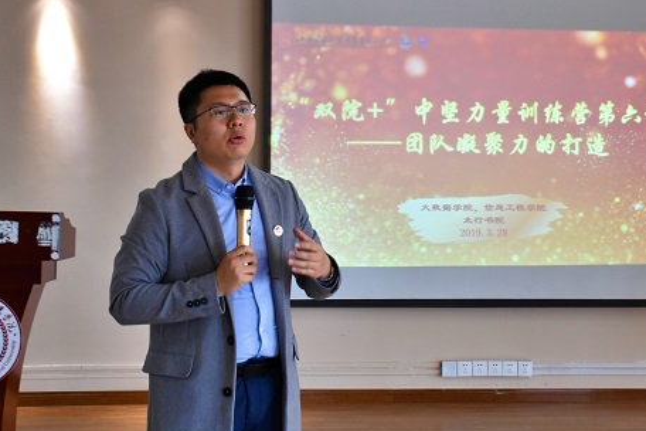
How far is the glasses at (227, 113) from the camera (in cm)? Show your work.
Opposite edges: (194, 117), (255, 110)
Actual size ≈ 15.9 cm
Size in the image = √((255 − 194)² + (117 − 110)²) = 61 px
Focal length ≈ 1310 px
Depth = focal length × actual size / size in the image = 1310 × 15.9 / 61 = 341.5 cm
